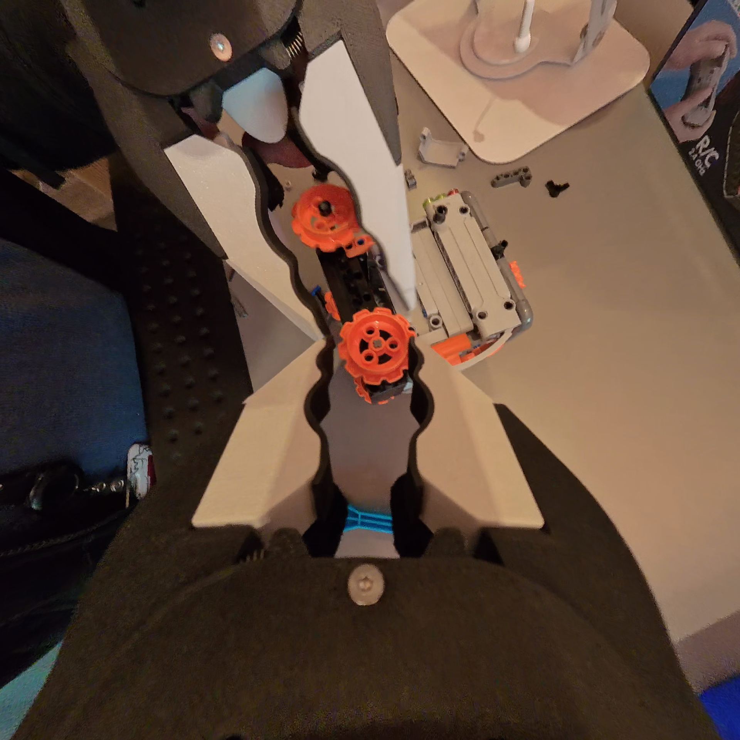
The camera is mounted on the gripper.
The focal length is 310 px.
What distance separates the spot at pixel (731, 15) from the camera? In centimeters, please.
Roughly 20.7 cm
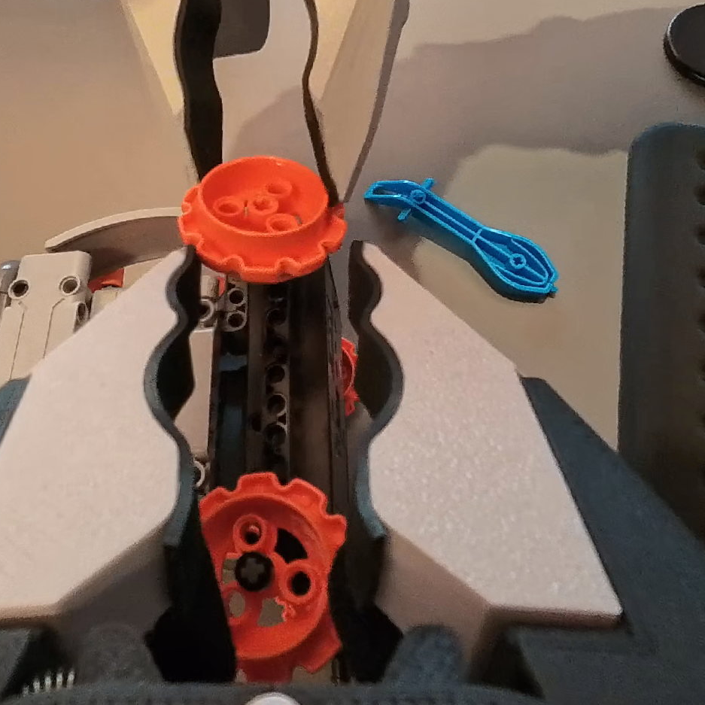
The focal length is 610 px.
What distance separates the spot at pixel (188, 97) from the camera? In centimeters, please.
Roughly 13.9 cm
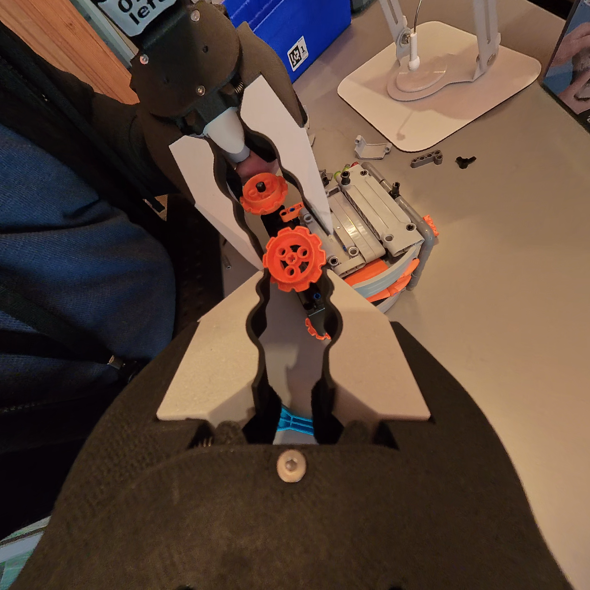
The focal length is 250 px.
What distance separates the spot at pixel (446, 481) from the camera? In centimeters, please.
Roughly 4.8 cm
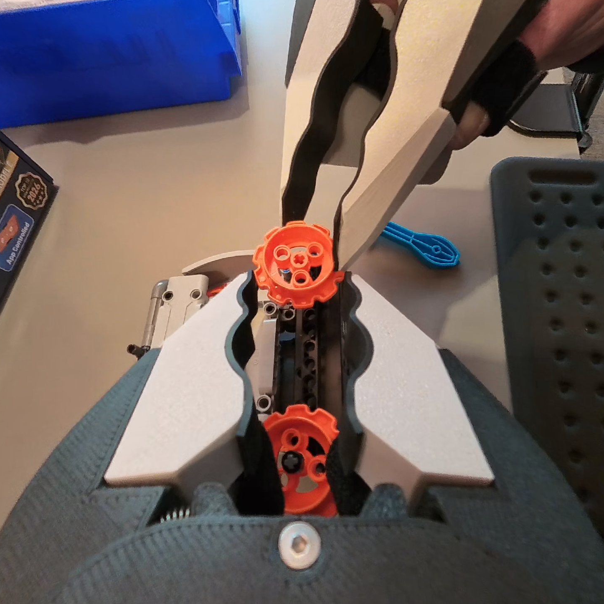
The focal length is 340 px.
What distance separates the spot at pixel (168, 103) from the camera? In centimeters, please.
Roughly 35.7 cm
